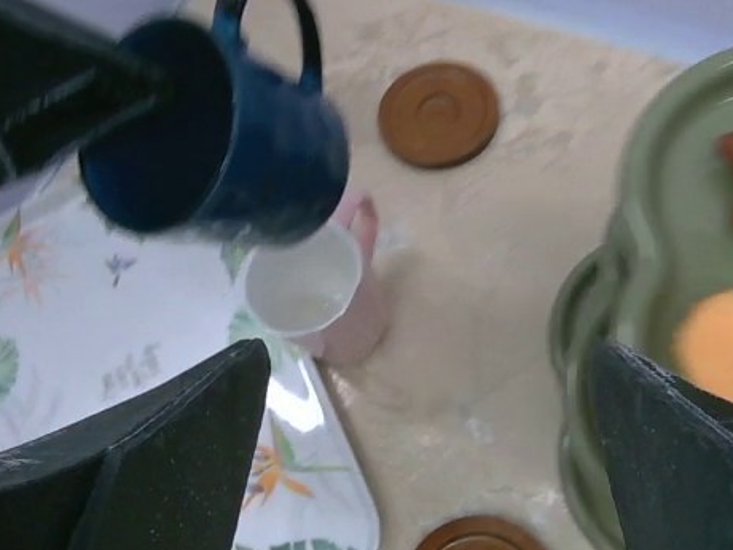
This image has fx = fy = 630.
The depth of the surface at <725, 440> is 81 millimetres.
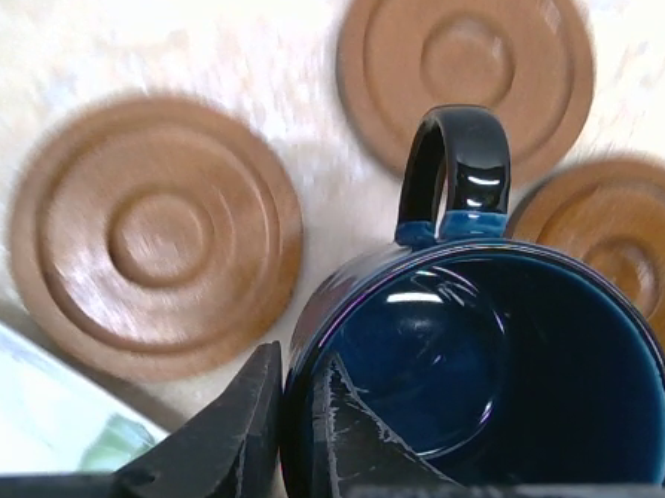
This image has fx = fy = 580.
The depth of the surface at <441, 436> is 185 millimetres.
